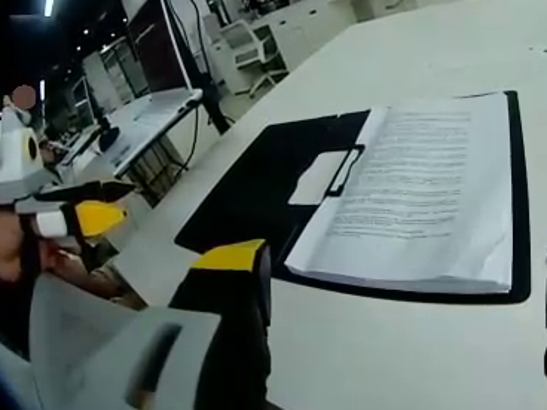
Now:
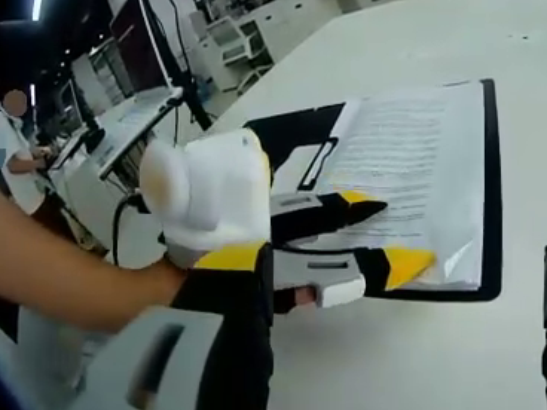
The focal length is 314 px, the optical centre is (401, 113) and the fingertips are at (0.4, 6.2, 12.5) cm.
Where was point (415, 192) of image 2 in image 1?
[444, 197]
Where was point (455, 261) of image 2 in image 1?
[485, 263]
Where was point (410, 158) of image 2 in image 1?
[438, 165]
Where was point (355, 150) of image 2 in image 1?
[382, 157]
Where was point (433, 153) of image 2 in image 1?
[460, 161]
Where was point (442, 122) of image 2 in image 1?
[468, 131]
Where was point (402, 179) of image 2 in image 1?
[430, 184]
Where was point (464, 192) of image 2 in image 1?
[493, 197]
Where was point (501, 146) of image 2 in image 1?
[526, 155]
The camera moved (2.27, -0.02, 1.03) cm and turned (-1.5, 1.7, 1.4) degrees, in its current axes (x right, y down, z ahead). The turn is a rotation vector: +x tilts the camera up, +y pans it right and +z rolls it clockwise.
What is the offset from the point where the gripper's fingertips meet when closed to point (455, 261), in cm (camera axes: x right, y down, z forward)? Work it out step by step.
Same point in image 1: (485, 263)
Lens distortion: too large to triangulate
Depth ≈ 21.4 cm
Right of the camera ≈ 4.0 cm
Down from the camera ≈ 11.0 cm
From the fingertips = (right, down, depth) − fingertips = (4.0, 11.0, 21.4) − (0.4, 6.2, 12.5) = (3.6, 4.8, 8.9) cm
If I closed now, would that point be between the fingertips? no
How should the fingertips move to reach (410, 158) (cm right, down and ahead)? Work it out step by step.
Same point in image 1: (438, 165)
Lens distortion: small
Corrected for the turn = (438, 165) rotated by (1.5, -1.7, -1.4) degrees = (430, 156)
Disparity in x = 430 − 410 = 20 px
Pixels from centre = 430 − 401 = 29 px
Depth = (focal length × move right − pixels from centre × move ahead) ÷ disparity = (314 × 2.27 − 29 × 1.03) ÷ 20 = (712.78 − 29.87) ÷ 20 = 682.91 ÷ 20 = 34.1 cm
Right of the camera = (x − centre x) × depth ÷ focal length = (410 − 401) × 34.1 ÷ 314 = 1.0 cm
Down from the camera = (y − centre y) × depth ÷ focal length = (158 − 113) × 34.1 ÷ 314 = 4.9 cm
From the fingertips = (right, down, depth) − fingertips = (1.0, 4.9, 34.1) − (0.4, 6.2, 12.5) = (0.6, -1.3, 21.6) cm
If I closed now, would that point be between the fingertips? no
